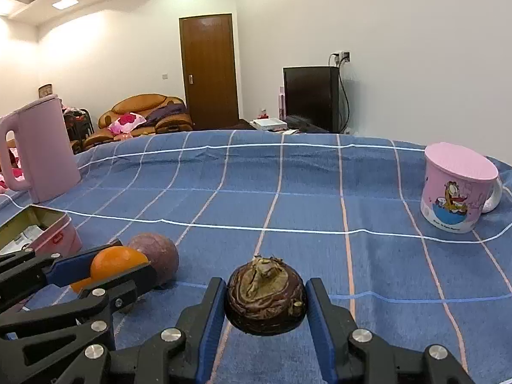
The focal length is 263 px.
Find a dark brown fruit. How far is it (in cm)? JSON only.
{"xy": [266, 304], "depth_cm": 10.3}
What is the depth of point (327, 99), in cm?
151.8
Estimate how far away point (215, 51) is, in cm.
371.6
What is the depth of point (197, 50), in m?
3.603
